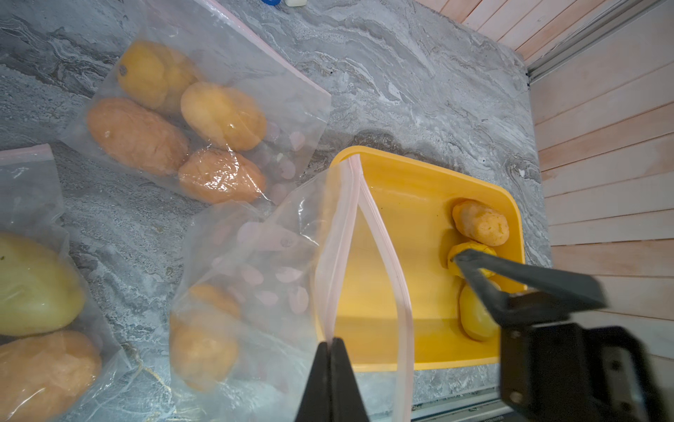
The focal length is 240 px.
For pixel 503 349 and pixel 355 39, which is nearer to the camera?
pixel 503 349

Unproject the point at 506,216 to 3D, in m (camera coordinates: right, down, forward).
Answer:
(0.299, 0.001, 0.402)

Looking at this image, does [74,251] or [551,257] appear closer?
[74,251]

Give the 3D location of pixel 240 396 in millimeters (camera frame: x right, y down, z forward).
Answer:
(-93, 175, 244)

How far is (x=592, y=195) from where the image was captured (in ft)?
1.713

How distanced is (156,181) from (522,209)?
664mm

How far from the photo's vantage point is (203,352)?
0.223 metres

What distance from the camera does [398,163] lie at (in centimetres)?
32.4

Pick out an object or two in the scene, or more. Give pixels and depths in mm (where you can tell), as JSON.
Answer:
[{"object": "clear zipper bag", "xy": [341, 226]}, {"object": "yellow tray", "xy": [412, 182], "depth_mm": 376}]

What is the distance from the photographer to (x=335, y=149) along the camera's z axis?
364 mm

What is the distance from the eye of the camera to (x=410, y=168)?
1.104ft

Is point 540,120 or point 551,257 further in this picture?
point 540,120

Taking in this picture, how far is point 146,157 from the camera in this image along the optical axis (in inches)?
8.96

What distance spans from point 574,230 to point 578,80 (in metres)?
0.330

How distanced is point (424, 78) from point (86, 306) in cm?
57.8

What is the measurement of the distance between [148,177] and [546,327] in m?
0.382

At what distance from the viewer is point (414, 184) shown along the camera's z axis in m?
0.379

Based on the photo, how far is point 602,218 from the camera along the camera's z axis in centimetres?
50.6
